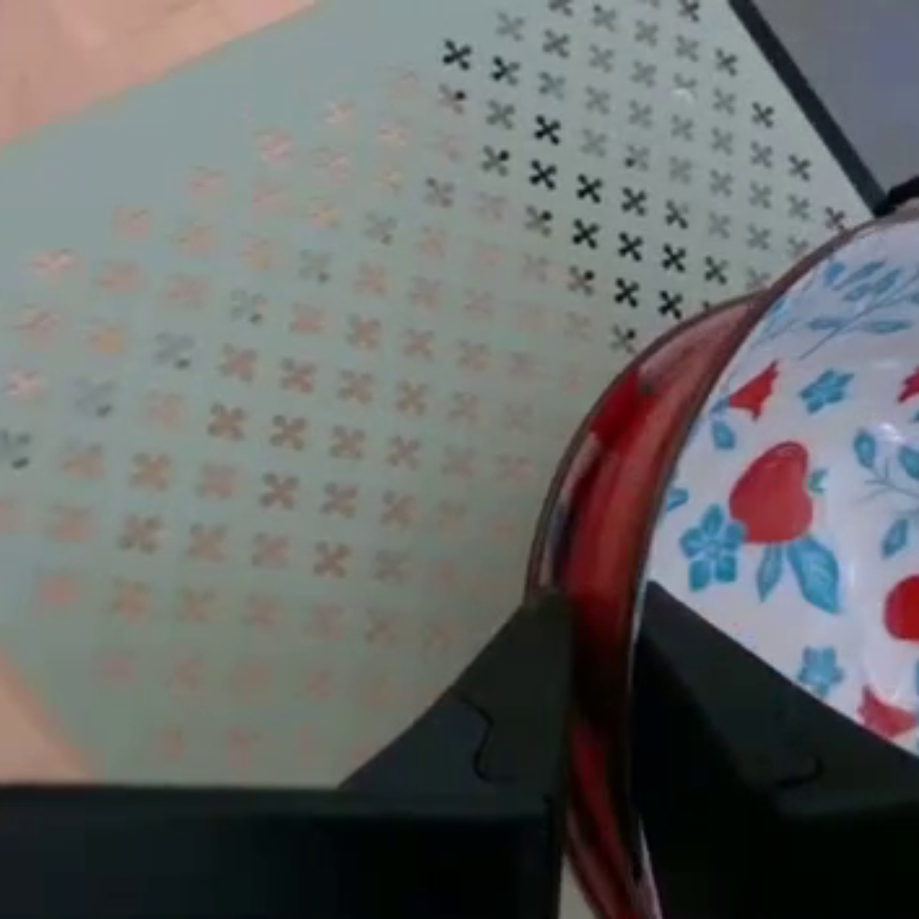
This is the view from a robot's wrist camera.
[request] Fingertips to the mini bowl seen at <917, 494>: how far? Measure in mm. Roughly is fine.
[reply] 83 millimeters.
